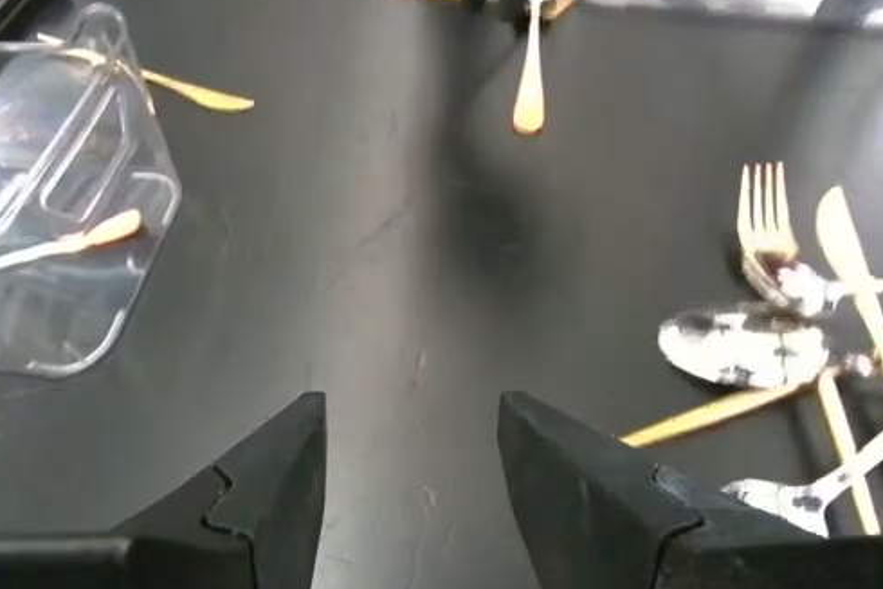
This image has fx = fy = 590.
Cropping away the half of the image without the spoon seen at (797, 503), which half would be kept, left or right?
Options: left | right
right
A hand reaching in from which edge of the photo is more likely to knock the spoon seen at (797, 503), left or right?
Options: right | left
right
Suppose a person claims the slim gold utensil seen at (217, 101) is closer to the lens than the spoon seen at (797, 503). Is that person wrong or right?
Options: wrong | right
wrong
On which side of the slim gold utensil seen at (217, 101), left or right as the camera sees it, should a brace go so it doesn't tip when the gripper pushes it sideways?
Options: left | right
left
If detections are sorted by top-left-origin y in ascending order, which comes first, the spoon seen at (797, 503) or the slim gold utensil seen at (217, 101)?
Options: the slim gold utensil | the spoon
the slim gold utensil
